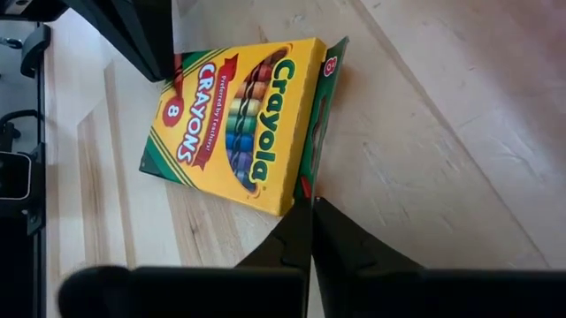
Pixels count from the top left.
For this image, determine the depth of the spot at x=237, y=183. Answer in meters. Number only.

0.122

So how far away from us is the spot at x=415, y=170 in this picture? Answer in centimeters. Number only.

9.0

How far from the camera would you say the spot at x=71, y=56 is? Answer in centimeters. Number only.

25.5

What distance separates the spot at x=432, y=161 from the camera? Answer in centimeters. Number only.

8.8

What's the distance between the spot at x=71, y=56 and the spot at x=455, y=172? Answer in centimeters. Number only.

31.1

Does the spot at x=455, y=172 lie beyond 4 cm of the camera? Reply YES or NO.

YES.

